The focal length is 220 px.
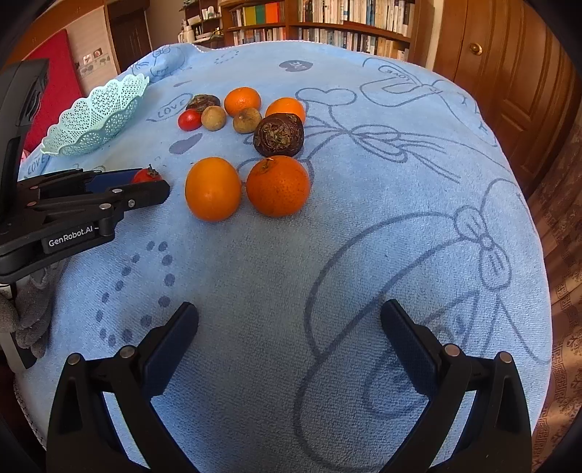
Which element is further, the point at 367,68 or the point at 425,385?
the point at 367,68

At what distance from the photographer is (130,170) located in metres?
0.152

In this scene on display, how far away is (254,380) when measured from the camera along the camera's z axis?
9.0 cm

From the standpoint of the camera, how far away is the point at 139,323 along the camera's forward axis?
0.340 ft

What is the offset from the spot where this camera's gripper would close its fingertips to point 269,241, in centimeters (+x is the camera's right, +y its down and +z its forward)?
(-1.3, -3.6, 0.3)

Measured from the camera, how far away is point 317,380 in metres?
0.090

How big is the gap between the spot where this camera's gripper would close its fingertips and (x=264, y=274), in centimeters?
2.5

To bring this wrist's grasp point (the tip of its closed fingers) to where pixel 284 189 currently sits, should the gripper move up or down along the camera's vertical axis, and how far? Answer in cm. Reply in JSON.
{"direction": "up", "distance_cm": 6.4}

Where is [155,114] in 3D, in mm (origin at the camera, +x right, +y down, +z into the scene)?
(-194, -182, 246)

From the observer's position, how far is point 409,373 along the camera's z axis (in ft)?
0.234

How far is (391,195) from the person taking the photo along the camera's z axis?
0.147 meters

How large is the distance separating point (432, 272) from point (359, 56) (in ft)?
1.554

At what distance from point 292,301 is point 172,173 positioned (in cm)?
14.9

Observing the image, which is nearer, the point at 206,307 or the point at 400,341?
the point at 400,341

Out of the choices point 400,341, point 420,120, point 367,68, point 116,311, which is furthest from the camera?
point 367,68

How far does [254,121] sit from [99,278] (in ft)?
0.610

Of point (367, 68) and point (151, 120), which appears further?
point (367, 68)

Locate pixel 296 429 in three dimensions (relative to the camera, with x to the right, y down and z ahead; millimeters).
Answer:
(3, 86, 75)

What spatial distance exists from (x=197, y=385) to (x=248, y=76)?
0.394m

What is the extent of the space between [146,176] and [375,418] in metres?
0.209

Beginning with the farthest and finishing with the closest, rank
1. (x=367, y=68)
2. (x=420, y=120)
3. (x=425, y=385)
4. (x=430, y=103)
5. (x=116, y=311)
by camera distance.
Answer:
(x=367, y=68) > (x=430, y=103) > (x=420, y=120) > (x=116, y=311) > (x=425, y=385)

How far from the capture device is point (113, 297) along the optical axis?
111 millimetres

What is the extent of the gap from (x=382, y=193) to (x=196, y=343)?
5.95 inches

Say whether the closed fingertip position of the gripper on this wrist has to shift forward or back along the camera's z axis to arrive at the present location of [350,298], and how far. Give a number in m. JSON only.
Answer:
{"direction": "back", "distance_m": 0.018}

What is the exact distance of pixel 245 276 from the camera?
0.395 feet

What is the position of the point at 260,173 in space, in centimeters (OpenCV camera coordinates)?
(-1.6, -3.8, 12.3)

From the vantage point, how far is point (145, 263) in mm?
125
